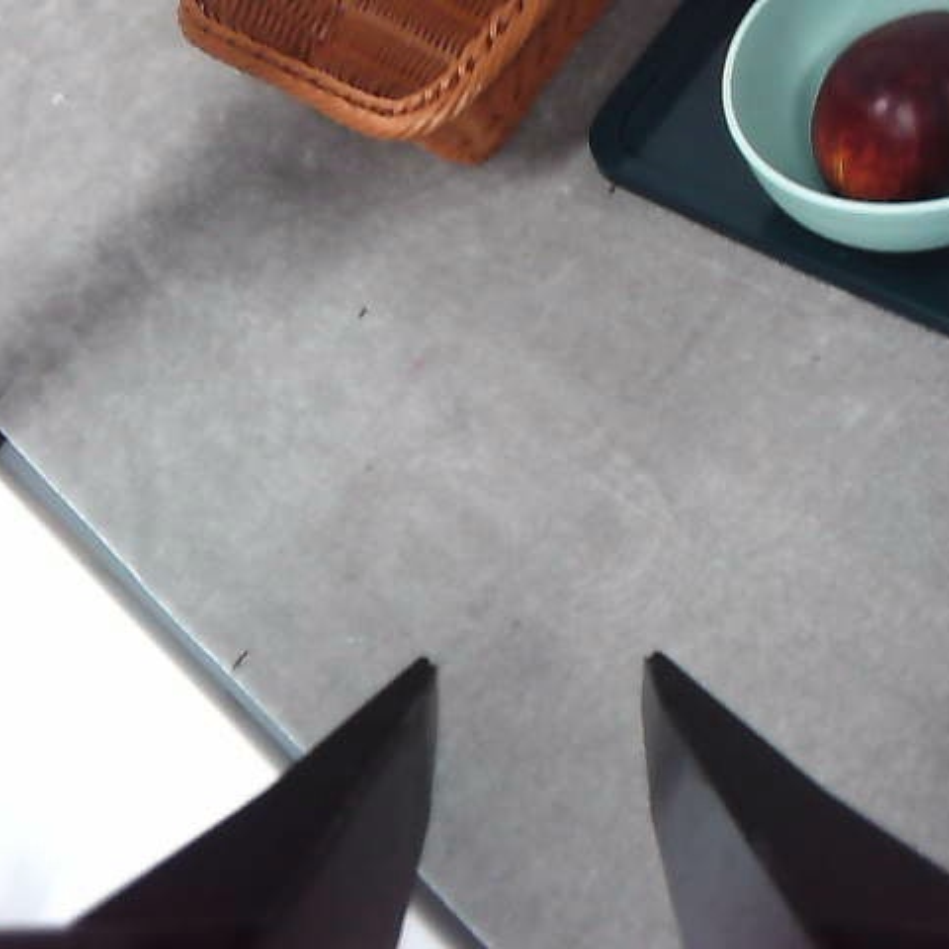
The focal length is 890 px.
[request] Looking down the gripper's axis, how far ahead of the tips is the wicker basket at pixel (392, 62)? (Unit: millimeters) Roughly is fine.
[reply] 374 mm
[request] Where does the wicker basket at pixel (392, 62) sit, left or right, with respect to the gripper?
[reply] left
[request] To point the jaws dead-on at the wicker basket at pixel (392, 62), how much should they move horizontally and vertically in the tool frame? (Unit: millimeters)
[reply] 70 mm to the left, 100 mm up
